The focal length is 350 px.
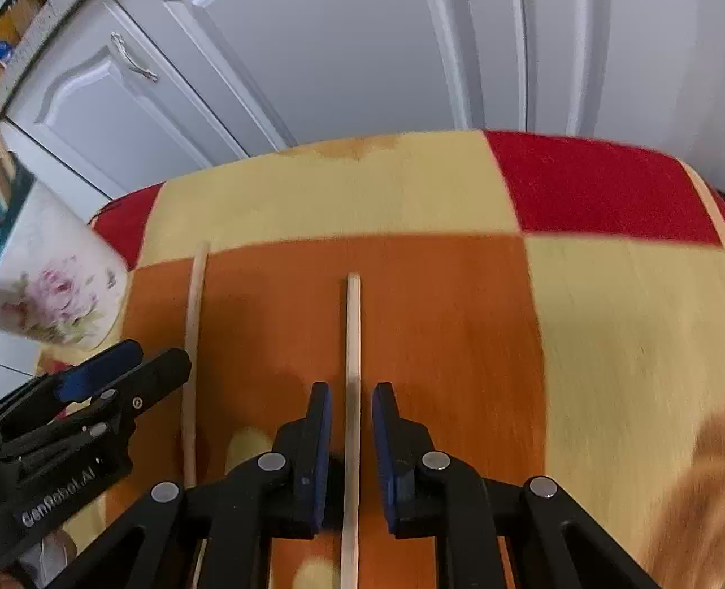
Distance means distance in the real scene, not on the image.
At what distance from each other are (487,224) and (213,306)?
15.5 centimetres

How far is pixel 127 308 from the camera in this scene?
22.0 cm

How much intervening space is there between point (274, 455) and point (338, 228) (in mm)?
128

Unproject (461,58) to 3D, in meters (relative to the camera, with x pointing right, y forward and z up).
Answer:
(0.121, 0.335, 0.283)

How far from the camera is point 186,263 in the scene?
0.699ft

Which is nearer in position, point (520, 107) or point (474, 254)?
point (474, 254)

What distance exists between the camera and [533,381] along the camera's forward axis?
125 millimetres

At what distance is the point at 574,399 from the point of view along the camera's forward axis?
4.56 inches

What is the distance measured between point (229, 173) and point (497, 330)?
0.211 meters

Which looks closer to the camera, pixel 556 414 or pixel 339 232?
pixel 556 414

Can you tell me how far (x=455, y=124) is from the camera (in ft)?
1.442

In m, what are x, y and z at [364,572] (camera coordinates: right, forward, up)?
(0.003, 0.112, -0.116)

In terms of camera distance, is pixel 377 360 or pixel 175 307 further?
pixel 175 307

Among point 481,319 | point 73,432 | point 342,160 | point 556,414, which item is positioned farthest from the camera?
point 342,160

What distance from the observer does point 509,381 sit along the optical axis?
128 mm

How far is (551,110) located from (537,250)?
370 millimetres

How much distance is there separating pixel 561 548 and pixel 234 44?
0.508 metres

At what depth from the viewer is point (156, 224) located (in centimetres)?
24.7

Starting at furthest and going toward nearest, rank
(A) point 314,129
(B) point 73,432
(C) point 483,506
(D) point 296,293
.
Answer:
1. (A) point 314,129
2. (D) point 296,293
3. (B) point 73,432
4. (C) point 483,506

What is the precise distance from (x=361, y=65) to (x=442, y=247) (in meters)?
0.338

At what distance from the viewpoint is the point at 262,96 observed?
42.5 centimetres

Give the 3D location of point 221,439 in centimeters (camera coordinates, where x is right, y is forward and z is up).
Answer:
(-7.1, 15.6, -7.4)

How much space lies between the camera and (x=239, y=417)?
158 mm
